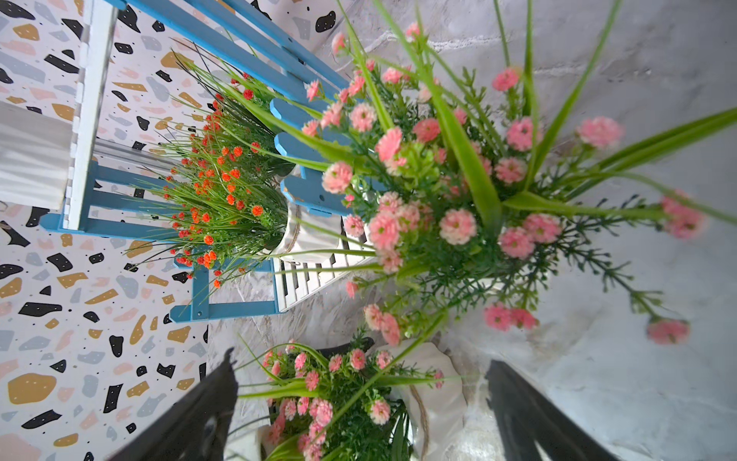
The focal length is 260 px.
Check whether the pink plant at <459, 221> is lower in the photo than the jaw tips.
No.
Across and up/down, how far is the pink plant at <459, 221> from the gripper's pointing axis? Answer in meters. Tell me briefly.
Move the gripper 0.030 m right and 0.052 m up.
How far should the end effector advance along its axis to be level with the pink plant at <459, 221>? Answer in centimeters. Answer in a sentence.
The approach depth from the fingertips to the pink plant at <459, 221> is about 1.3 cm.
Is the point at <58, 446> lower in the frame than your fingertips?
Yes.
